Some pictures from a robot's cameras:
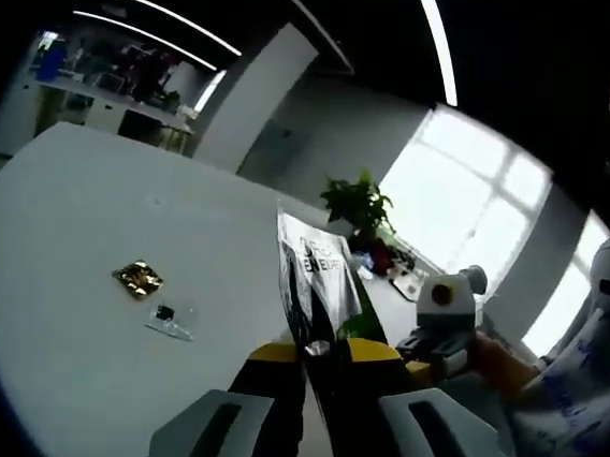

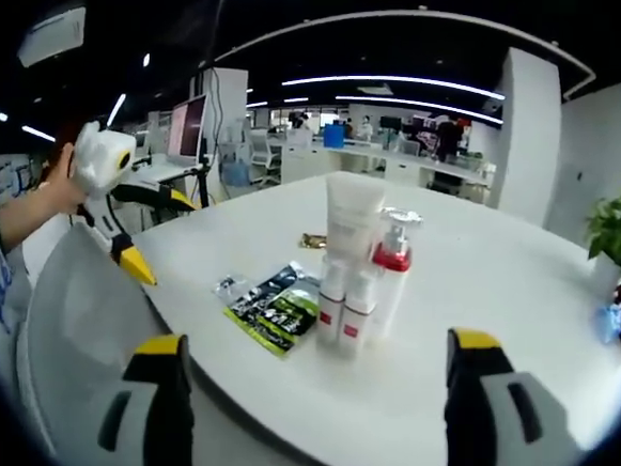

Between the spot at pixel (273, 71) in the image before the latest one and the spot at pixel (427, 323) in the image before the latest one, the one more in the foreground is the spot at pixel (427, 323) in the image before the latest one.
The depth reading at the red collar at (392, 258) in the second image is 0.19 m.
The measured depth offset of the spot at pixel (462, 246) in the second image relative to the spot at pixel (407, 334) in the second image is 0.22 m.
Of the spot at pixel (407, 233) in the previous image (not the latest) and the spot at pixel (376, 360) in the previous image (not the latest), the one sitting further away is the spot at pixel (407, 233) in the previous image (not the latest).
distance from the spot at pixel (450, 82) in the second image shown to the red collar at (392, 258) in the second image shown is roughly 4.79 m
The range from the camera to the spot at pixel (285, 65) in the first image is 2.34 m.
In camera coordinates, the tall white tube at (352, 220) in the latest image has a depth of 0.21 m.
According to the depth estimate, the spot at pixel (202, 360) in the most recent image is 0.21 m from the camera.
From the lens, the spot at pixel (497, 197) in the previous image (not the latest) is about 1.74 m away.
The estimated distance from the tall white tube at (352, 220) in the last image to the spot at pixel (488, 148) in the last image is 5.84 m.
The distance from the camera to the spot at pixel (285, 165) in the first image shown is 3.16 m.
